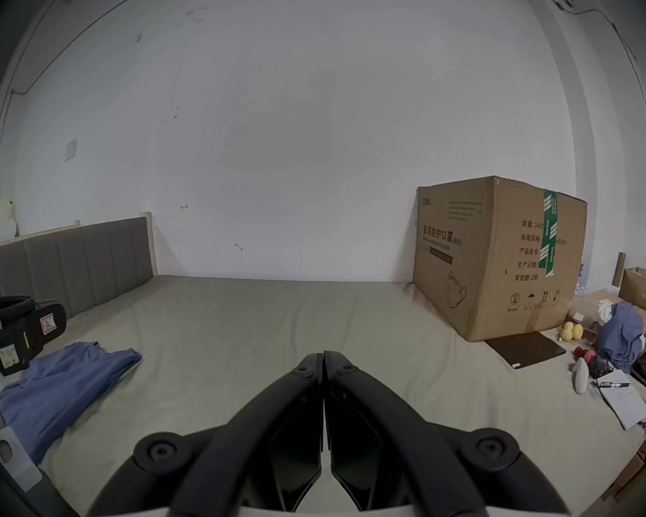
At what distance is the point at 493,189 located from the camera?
493 mm

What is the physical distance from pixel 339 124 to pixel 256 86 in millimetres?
491

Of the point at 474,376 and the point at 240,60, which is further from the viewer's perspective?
the point at 240,60

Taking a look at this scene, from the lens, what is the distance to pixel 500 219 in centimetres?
50.5

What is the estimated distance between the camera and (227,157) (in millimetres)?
1053

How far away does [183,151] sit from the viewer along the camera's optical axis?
1.042 metres

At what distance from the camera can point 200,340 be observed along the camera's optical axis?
0.590 metres

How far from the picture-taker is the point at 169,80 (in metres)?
0.924

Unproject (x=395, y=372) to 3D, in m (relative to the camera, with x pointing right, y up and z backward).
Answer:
(0.171, -0.271, -0.494)

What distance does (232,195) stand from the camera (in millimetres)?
1098

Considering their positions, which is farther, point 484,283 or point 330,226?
point 330,226

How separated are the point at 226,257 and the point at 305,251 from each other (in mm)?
427

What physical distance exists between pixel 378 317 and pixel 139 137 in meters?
1.643

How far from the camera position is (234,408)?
14.70 inches

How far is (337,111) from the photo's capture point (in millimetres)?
985

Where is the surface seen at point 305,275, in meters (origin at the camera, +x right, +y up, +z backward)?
(-0.091, -0.084, -1.180)

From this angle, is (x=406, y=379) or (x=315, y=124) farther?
(x=315, y=124)

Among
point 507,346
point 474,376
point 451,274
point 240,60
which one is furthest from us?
point 240,60

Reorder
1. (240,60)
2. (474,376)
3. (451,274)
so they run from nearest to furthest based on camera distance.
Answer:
(474,376)
(451,274)
(240,60)

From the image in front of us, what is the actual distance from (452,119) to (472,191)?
67.9cm

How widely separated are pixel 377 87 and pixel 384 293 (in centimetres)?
101.3

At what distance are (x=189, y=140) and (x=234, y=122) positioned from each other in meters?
0.282

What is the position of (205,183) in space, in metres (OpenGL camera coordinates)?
(-0.616, 0.391, -1.084)
